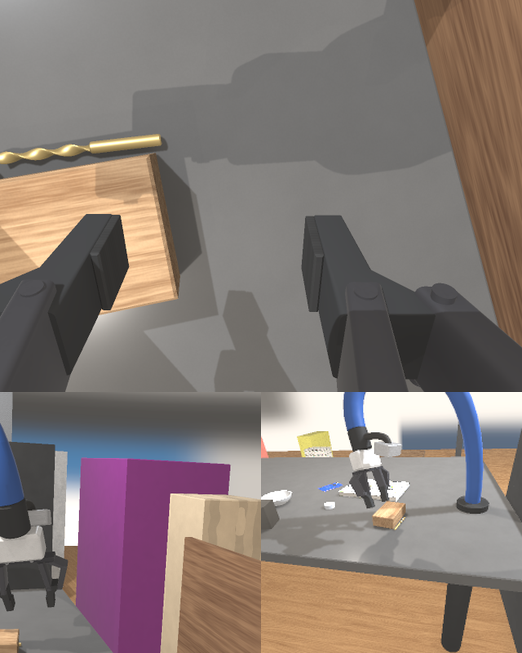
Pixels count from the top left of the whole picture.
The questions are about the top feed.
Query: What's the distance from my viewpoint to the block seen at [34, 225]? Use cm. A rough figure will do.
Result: 15 cm.
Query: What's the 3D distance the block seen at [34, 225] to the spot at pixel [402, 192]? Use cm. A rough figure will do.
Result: 16 cm.
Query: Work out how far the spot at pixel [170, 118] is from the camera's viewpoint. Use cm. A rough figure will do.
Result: 18 cm.
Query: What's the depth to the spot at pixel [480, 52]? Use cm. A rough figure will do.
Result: 61 cm.
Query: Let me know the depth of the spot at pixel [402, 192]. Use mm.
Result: 204 mm.
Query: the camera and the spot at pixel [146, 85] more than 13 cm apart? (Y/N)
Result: Y.
